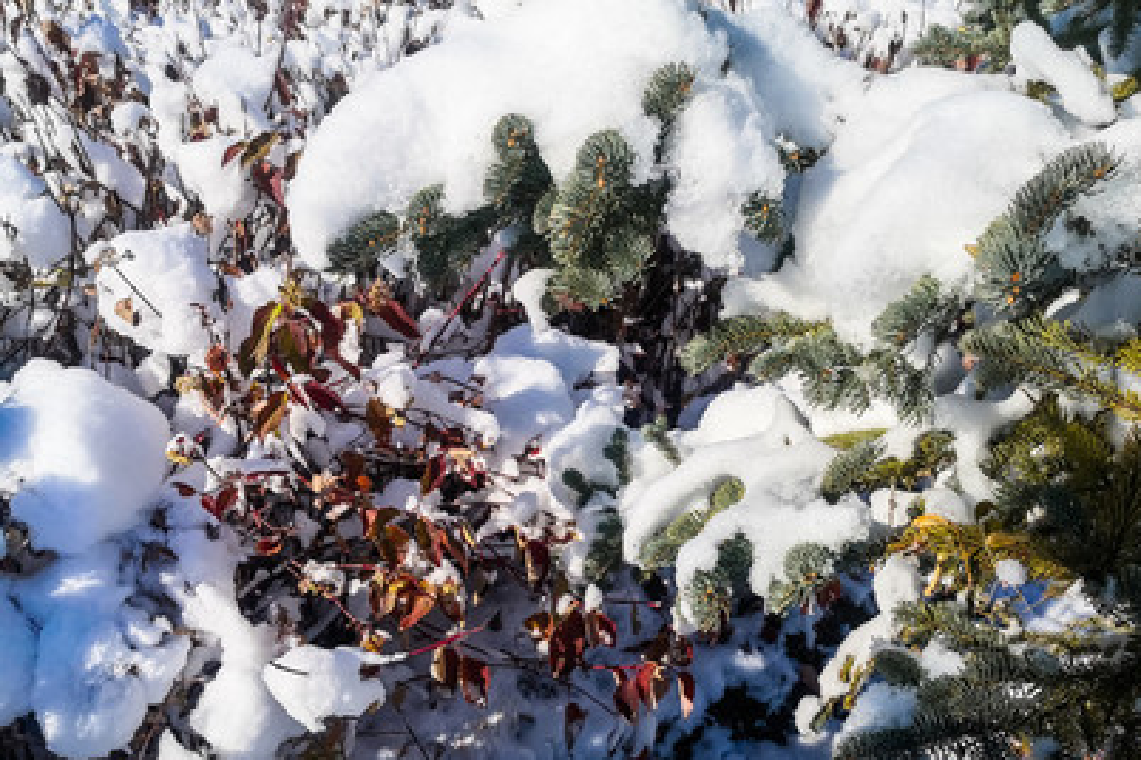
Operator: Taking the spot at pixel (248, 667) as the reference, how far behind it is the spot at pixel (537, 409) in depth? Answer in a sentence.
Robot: It's 20.7 centimetres farther away.
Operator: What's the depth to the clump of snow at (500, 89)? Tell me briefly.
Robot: Looks like 100.6 centimetres.
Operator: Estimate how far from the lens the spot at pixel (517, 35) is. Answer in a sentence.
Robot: Its depth is about 104.2 centimetres.
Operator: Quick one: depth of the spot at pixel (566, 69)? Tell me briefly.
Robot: Somewhere near 100.2 centimetres.
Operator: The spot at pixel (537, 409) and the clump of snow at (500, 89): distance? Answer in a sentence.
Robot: They're about 43.1 centimetres apart.
